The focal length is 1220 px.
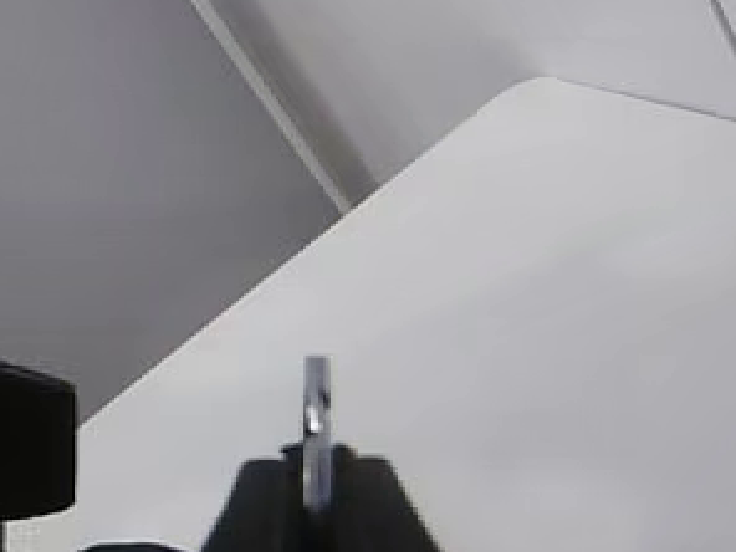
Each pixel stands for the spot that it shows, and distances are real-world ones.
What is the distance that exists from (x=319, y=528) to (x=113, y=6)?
1.05 metres

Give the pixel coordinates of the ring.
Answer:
(314,428)

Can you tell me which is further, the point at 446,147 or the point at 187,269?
the point at 187,269

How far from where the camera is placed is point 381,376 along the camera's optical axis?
1.901 ft

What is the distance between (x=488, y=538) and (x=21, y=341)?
0.76 m

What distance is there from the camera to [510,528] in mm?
456

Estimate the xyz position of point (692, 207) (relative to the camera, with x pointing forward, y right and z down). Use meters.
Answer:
(0.543, 0.142, -0.030)

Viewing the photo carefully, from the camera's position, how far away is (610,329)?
20.16 inches

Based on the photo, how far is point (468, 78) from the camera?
790 mm

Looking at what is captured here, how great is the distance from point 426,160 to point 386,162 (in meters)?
0.37

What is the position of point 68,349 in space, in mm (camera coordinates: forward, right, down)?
(1147, -284, 70)

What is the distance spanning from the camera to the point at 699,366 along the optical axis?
466 millimetres

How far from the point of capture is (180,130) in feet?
3.80

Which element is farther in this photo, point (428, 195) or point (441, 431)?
point (428, 195)

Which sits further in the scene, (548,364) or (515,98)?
(515,98)

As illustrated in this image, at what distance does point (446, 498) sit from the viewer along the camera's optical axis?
0.49 m

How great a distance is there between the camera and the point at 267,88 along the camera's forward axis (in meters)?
1.18

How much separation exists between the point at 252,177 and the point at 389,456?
71.4cm
